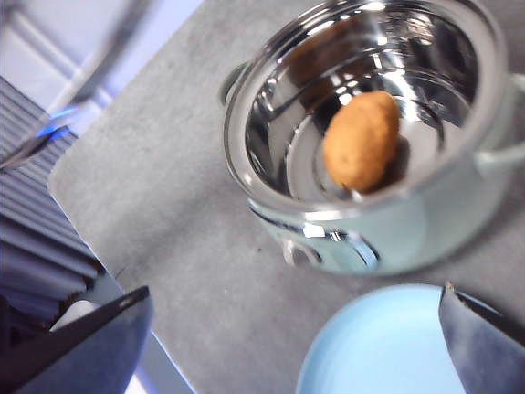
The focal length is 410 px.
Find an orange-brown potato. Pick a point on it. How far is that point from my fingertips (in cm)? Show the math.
Where the fingertips would meet: pixel (297, 297), depth ≈ 13.4 cm
Orange-brown potato: pixel (360, 142), depth ≈ 35.4 cm
Ahead = object depth - fingertip depth = 35.4 - 13.4 = 22.0 cm
Right of the fingertips ≈ 5.4 cm
Down from the fingertips ≈ -9.1 cm
Total distance = √(ahead² + right² + down²) = √(22.0² + 5.4² + (-9.1)²) = 24.4 cm
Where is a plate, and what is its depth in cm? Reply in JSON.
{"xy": [378, 370], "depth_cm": 35.5}
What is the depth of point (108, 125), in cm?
73.2
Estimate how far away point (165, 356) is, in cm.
46.8
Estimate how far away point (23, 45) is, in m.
1.219
